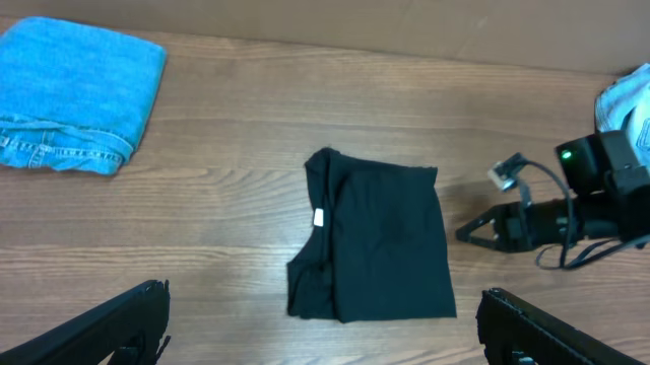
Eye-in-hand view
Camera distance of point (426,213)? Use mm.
Estimated at 527 mm.
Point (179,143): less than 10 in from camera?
No
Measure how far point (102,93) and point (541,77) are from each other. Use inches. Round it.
I get 33 in.
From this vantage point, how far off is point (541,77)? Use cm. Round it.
Somewhere near 71 cm.
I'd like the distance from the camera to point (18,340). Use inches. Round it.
Point (18,340) sits about 17 in away.
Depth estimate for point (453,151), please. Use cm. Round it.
I'd say 62 cm.
